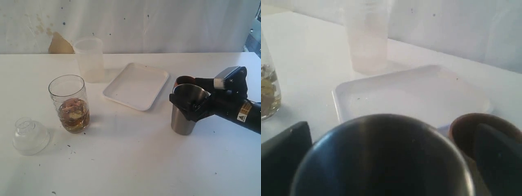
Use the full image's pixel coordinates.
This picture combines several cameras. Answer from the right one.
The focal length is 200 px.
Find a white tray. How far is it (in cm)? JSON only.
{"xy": [416, 94], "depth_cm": 37.1}
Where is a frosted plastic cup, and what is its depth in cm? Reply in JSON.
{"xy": [368, 36], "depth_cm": 42.4}
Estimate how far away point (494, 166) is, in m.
0.08
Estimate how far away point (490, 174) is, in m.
0.08
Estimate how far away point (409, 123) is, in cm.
12.0
